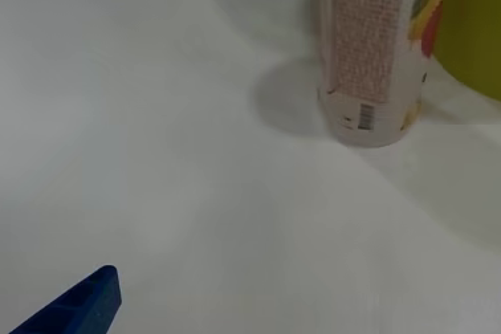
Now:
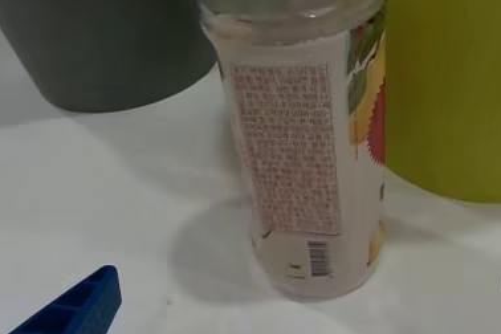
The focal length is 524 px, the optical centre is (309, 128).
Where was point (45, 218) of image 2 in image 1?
[161, 44]
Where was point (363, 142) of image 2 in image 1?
[418, 40]
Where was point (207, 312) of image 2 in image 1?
[276, 137]
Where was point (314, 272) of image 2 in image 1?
[360, 126]
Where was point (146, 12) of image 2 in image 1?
out of view
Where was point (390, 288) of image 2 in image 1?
[413, 149]
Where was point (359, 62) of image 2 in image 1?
out of view
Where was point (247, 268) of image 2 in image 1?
[310, 113]
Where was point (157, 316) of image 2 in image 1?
[240, 133]
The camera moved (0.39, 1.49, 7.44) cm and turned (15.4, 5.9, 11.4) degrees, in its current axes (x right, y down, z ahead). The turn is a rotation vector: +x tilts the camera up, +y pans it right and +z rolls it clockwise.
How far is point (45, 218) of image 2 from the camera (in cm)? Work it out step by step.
Same point in image 1: (161, 44)
Lens distortion: small
Corrected for the turn = (161, 44) rotated by (-15.4, -5.9, -11.4) degrees = (101, 222)
Disparity in x = 101 - 45 = 56 px
Pixels from centre = 101 - 309 = -208 px
Depth = (focal length * move right - pixels from centre * move ahead) / disparity = (524 * 0.39 - (-208) * 7.44) / 56 = (204.36 - (-1547.52)) / 56 = 1751.88 / 56 = 31.3 cm
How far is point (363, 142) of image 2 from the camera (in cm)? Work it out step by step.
Same point in image 1: (418, 40)
Lens distortion: small
Corrected for the turn = (418, 40) rotated by (-15.4, -5.9, -11.4) degrees = (357, 167)
Disparity in y = 167 - 142 = 25 px
Pixels from centre = 167 - 128 = 39 px
Depth = (focal length * move down - pixels from centre * move ahead) / disparity = (524 * 1.49 - 39 * 7.44) / 25 = (780.76 - 290.16) / 25 = 490.6 / 25 = 19.6 cm
